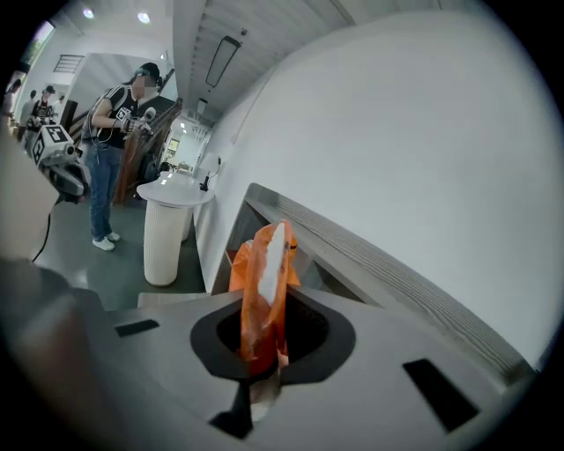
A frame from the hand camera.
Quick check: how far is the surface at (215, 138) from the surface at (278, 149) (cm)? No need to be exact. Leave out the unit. 256
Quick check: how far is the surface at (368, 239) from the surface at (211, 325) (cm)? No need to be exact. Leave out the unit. 32
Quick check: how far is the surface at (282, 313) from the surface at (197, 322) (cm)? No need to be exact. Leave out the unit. 5
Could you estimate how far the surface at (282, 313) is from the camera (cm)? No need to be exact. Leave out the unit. 8
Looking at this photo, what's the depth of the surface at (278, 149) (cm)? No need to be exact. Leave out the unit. 59
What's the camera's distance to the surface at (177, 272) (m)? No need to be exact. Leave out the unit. 1.04
